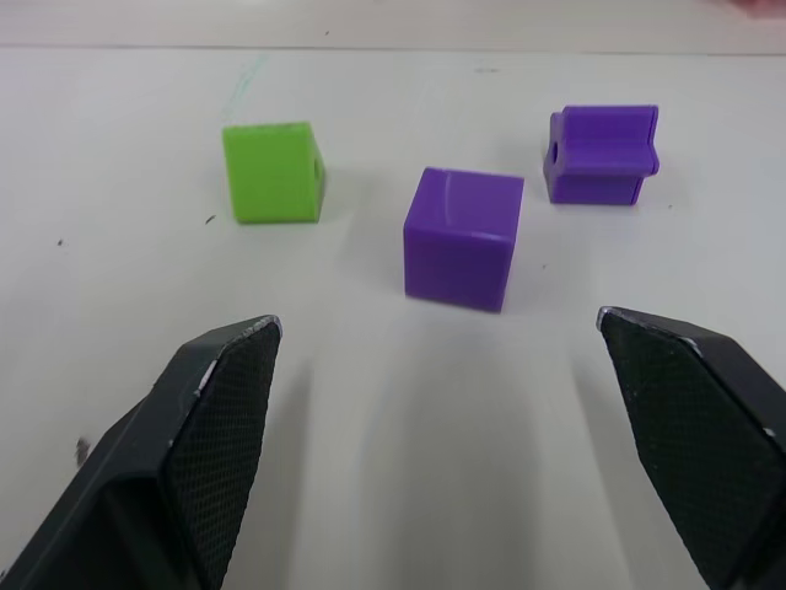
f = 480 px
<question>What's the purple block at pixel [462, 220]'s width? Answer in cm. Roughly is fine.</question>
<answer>Around 3 cm across.</answer>
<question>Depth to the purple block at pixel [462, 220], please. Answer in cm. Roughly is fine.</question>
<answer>12 cm from the camera.</answer>
